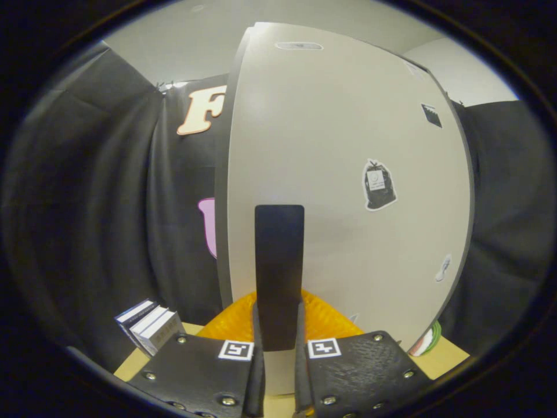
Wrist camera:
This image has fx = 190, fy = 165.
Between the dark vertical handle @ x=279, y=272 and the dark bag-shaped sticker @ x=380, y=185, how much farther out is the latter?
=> 0.041 m
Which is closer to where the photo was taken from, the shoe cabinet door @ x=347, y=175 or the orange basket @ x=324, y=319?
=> the orange basket
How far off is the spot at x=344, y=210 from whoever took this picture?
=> 0.151 m
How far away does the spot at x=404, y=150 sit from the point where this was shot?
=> 0.155 m
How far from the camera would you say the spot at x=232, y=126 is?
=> 0.147 m
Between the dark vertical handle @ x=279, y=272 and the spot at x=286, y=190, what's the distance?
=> 0.072 m
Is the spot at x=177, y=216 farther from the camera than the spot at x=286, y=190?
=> yes
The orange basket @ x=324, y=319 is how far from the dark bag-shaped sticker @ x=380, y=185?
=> 0.132 m
